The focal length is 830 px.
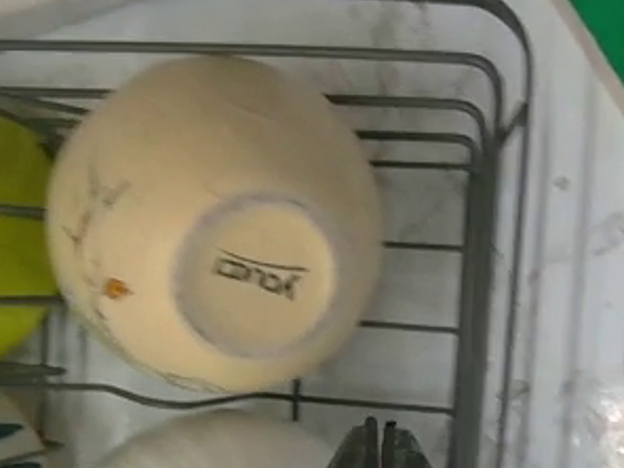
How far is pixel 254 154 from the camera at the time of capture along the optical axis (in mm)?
226

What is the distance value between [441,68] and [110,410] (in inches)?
7.86

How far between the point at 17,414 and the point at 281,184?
0.594 ft

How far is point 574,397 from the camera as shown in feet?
1.009

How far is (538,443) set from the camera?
310mm

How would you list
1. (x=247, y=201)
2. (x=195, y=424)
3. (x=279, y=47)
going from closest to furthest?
(x=247, y=201) → (x=195, y=424) → (x=279, y=47)

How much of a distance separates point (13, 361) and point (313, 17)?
196mm

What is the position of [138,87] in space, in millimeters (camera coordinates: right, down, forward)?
(-51, -42, 256)

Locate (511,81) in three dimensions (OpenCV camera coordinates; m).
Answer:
(0.078, -0.059, 0.324)

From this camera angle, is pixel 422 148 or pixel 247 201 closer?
pixel 247 201

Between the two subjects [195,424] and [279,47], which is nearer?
[195,424]

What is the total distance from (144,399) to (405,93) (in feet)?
0.550

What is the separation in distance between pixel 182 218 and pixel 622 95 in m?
0.170

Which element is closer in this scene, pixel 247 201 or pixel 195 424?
pixel 247 201

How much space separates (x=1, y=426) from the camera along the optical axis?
324 millimetres

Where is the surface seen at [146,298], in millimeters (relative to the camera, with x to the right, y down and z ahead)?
(-45, 18, 233)

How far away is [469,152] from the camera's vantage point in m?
0.326

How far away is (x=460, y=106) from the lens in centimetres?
32.8

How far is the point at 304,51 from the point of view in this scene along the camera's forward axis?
1.134 ft

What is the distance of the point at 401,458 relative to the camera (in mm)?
124

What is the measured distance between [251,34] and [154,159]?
13.4 cm

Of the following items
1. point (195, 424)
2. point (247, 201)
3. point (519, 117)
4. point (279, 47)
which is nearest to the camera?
point (247, 201)

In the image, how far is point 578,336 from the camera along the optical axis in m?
0.309
